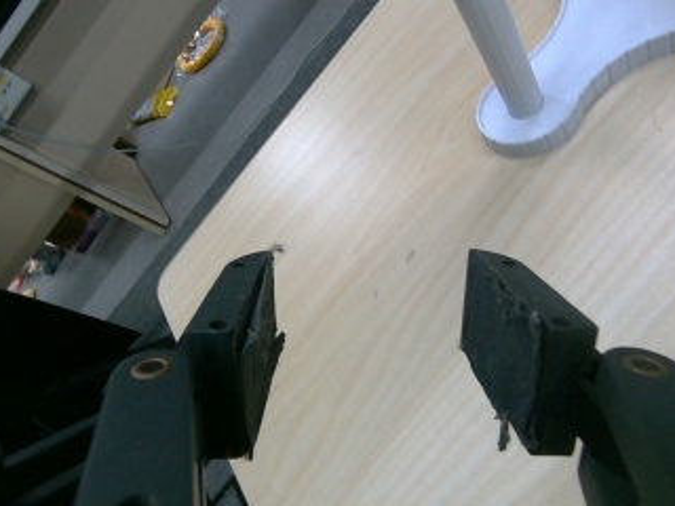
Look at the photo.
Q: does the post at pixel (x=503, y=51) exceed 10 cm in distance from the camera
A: yes
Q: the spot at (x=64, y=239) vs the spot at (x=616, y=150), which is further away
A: Of the two, the spot at (x=64, y=239) and the spot at (x=616, y=150), the farther is the spot at (x=64, y=239).
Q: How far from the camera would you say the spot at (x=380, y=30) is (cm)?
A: The z-distance from the camera to the spot at (x=380, y=30) is 40.9 cm.
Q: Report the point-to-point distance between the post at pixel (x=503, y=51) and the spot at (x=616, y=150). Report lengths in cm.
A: In the real scene, the post at pixel (x=503, y=51) and the spot at (x=616, y=150) are separated by 8.4 cm, point to point.
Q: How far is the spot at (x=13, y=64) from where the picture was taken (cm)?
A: The distance from the camera to the spot at (x=13, y=64) comes out to 131.7 cm.
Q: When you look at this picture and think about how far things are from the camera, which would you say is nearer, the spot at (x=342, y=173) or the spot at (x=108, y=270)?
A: Of the spot at (x=342, y=173) and the spot at (x=108, y=270), the camera is closer to the spot at (x=342, y=173).
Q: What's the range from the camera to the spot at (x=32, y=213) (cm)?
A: The spot at (x=32, y=213) appears at a camera distance of 158.8 cm.
